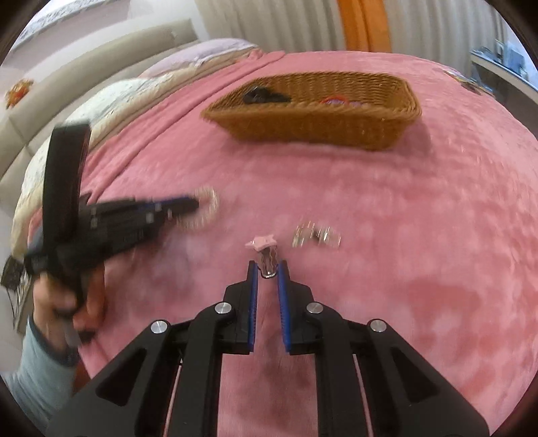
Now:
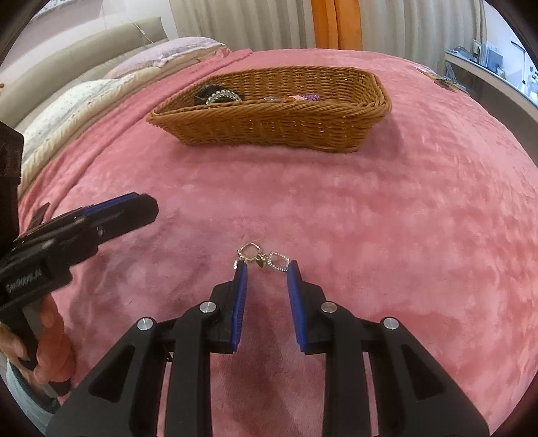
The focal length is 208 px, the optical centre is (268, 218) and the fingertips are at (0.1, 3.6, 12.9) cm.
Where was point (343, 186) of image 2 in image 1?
[382, 180]
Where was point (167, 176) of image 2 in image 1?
[224, 168]
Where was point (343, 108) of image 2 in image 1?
[381, 113]
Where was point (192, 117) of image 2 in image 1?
[247, 115]
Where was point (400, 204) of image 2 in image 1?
[429, 196]
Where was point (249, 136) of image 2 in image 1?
[298, 134]
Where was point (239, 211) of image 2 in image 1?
[293, 199]
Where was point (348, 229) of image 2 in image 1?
[387, 215]
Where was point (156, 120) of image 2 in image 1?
[211, 117]
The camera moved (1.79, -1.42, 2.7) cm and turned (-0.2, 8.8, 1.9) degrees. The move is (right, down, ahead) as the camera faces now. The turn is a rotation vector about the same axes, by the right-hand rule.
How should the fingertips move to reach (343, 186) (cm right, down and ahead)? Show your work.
In image 1: (382, 180)
Lens distortion: too large to triangulate
Depth ~ 16.5 cm
Right of the camera ~ 6.3 cm
Down from the camera ~ -2.7 cm
Offset = (right, down, depth) - fingertips = (6.3, -2.7, 16.5) - (0.1, 3.6, 12.9) = (6.2, -6.3, 3.6) cm
Between the fingers? no
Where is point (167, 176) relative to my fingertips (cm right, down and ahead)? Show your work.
In image 1: (224, 168)
Lens distortion: too large to triangulate
Depth ~ 21.6 cm
Right of the camera ~ -11.6 cm
Down from the camera ~ -4.8 cm
Offset = (right, down, depth) - fingertips = (-11.6, -4.8, 21.6) - (0.1, 3.6, 12.9) = (-11.7, -8.4, 8.7) cm
Between the fingers? no
